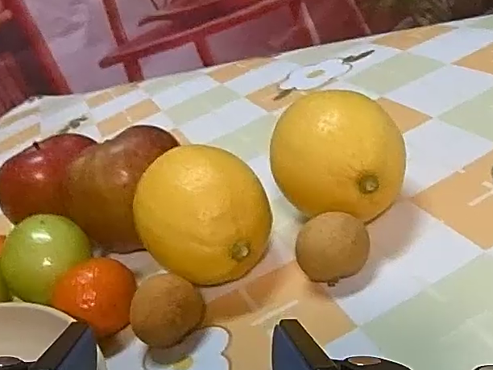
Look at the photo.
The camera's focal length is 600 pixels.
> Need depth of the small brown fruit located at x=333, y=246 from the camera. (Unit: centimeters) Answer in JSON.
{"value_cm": 21.6}
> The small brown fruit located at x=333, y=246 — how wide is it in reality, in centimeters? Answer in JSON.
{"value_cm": 2.8}
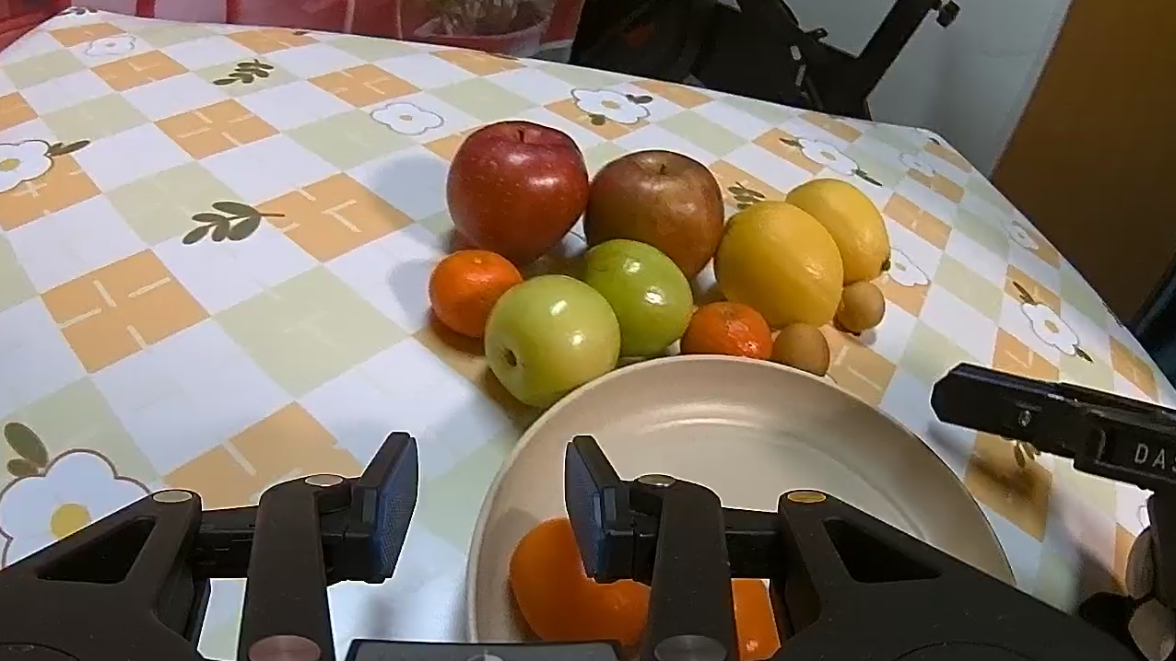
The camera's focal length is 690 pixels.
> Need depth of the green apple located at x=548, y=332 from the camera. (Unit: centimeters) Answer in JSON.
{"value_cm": 22.8}
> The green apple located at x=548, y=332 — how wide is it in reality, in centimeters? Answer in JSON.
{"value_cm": 4.6}
